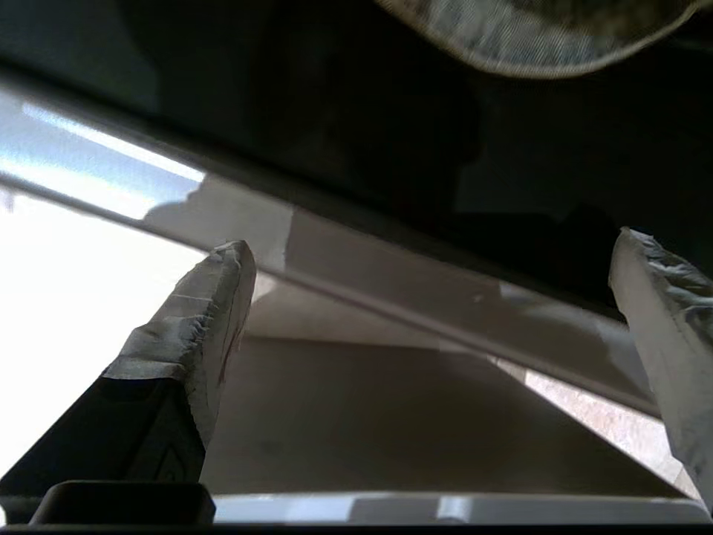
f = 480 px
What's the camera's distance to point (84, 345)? 49.5 cm.
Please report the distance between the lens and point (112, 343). 49.9 cm.
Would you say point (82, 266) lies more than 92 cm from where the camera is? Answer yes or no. No.
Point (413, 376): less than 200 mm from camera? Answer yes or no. No.
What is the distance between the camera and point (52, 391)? 49.6 cm.
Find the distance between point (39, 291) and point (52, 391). 10.0 cm.
